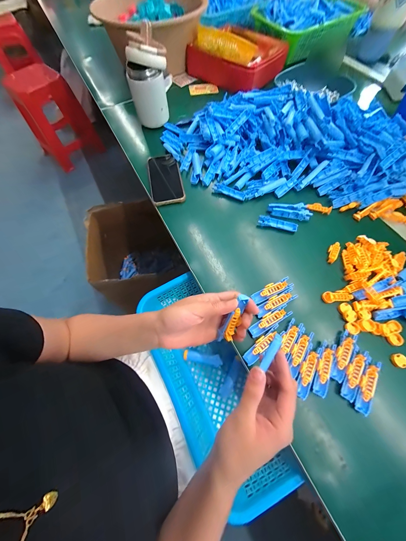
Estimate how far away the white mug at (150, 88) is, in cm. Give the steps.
Opposite edges: (140, 36), (160, 128)
True size: about 23.2 cm
Size in the image = sqrt((160 - 140)^2 + (128 - 36)^2) = 94 px
Focal length: about 200 px
Depth = focal length * true size / size in the image = 200 * 23.2 / 94 = 49.4 cm
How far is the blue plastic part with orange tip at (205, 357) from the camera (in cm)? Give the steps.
Opposite edges: (183, 354), (222, 362)
True size: about 8.2 cm
Size in the image = sqrt((222 - 183)^2 + (362 - 354)^2) = 40 px
Depth = focal length * true size / size in the image = 200 * 8.2 / 40 = 41.0 cm
